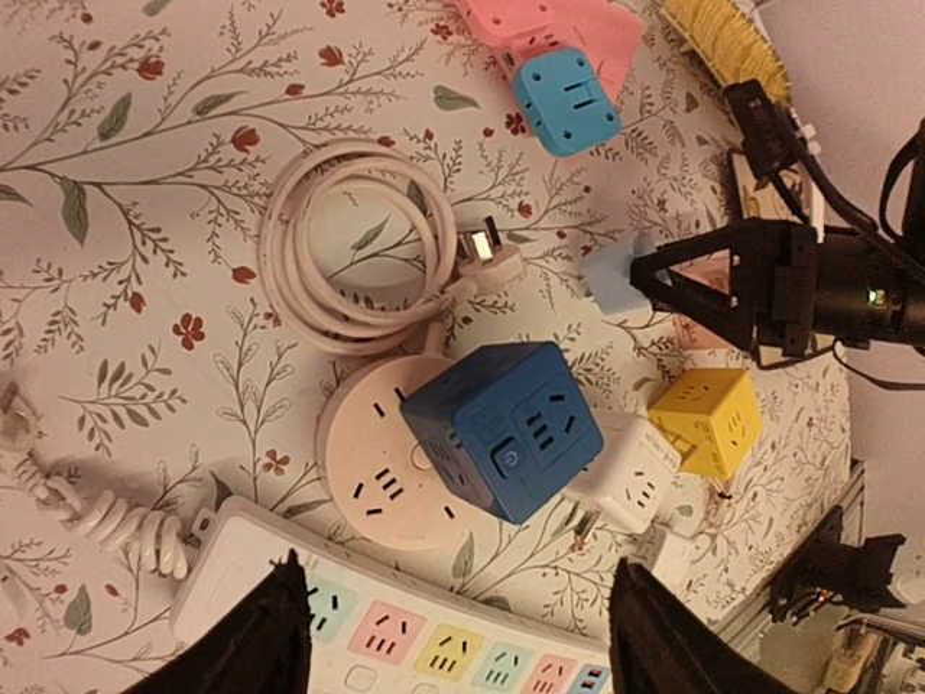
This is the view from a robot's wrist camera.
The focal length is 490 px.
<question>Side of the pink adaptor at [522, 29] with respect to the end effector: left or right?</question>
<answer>Should be right.</answer>
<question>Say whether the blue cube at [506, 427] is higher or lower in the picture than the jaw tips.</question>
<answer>In the picture, the blue cube at [506, 427] appears higher than the jaw tips.</answer>
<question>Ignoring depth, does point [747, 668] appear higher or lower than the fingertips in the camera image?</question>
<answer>Point [747, 668] is lower in the camera image.</answer>
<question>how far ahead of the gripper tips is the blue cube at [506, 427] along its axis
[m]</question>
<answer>0.097 m from the fingertips.</answer>
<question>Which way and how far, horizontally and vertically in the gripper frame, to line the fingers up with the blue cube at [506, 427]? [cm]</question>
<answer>The gripper should go 1.8 cm to the right and 2.6 cm down.</answer>
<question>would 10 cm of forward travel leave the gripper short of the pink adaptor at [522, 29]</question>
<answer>yes</answer>
